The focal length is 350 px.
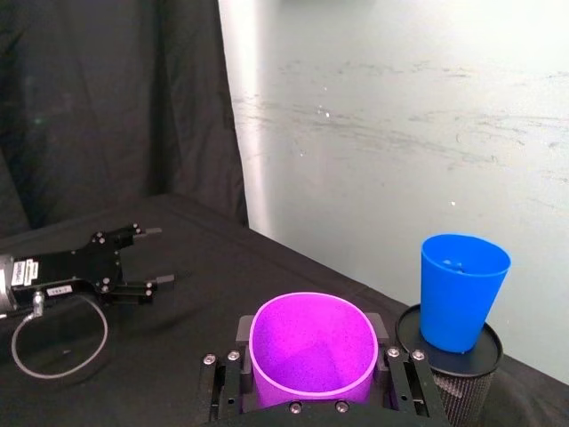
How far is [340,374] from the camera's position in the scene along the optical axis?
0.541ft

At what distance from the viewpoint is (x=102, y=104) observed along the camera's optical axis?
76.4cm

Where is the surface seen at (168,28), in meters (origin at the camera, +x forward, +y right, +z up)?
(0.823, -0.273, 0.441)

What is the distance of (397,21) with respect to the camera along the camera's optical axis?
0.654 meters

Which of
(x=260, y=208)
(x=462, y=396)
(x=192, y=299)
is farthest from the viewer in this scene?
(x=260, y=208)

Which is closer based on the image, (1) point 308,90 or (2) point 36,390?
(2) point 36,390

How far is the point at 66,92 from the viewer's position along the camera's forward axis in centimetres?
72.3

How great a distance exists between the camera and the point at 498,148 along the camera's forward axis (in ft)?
1.977

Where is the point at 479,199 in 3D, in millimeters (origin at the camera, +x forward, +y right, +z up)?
(651, 366, 27)

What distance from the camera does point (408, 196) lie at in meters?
0.755

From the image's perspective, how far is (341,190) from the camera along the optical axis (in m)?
0.883

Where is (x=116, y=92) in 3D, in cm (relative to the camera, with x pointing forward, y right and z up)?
(77.5, -37.4, 27.0)

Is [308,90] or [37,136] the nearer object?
[37,136]

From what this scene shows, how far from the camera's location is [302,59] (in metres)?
0.838

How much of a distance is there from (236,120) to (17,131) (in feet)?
1.852

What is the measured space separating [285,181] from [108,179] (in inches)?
18.39

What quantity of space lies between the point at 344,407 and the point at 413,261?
29.37 inches

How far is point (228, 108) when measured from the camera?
963mm

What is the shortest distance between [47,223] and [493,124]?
93.6 centimetres

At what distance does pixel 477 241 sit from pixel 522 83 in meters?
0.409

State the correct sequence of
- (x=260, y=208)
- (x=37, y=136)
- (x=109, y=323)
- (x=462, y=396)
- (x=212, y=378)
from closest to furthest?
(x=212, y=378), (x=462, y=396), (x=109, y=323), (x=37, y=136), (x=260, y=208)

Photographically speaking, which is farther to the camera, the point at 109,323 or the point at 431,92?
the point at 431,92

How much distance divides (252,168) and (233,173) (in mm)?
102
